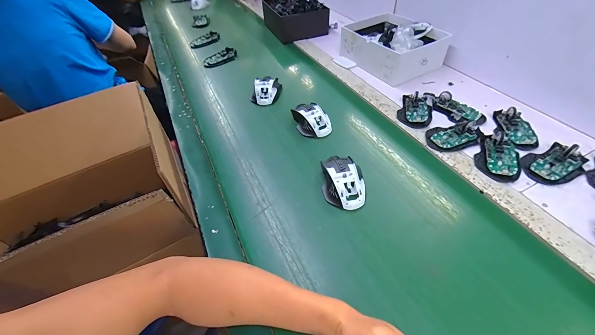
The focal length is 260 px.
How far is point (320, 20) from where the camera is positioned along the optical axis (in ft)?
3.025

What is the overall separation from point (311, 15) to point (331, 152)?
0.612 meters

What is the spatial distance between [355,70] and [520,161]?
461 mm

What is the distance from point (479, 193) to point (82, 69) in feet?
3.395

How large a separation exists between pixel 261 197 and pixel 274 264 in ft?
0.407

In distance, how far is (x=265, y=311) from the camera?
0.309 meters

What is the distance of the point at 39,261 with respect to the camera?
14.29 inches

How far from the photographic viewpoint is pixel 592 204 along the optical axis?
0.418 meters

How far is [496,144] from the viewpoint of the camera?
50.6 centimetres

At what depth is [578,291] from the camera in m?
0.347

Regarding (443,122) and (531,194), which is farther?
(443,122)

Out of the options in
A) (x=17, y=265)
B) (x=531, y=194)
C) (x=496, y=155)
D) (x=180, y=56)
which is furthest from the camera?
(x=180, y=56)

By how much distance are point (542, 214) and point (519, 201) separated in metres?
0.033

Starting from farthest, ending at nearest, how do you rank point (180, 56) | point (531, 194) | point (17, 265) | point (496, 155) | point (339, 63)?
1. point (180, 56)
2. point (339, 63)
3. point (496, 155)
4. point (531, 194)
5. point (17, 265)

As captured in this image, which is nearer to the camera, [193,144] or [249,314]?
[249,314]

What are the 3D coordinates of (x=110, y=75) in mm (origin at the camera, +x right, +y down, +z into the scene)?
(-590, -289, 822)

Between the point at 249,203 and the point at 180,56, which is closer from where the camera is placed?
the point at 249,203

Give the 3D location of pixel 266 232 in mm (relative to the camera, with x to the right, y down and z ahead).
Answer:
(-50, 104, 421)

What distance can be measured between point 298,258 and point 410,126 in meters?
0.384

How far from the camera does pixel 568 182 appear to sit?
45.1cm

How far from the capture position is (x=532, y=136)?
0.520 m

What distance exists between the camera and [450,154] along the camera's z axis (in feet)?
1.682

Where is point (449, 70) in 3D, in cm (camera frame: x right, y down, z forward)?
(40.6, -26.1, 70.0)
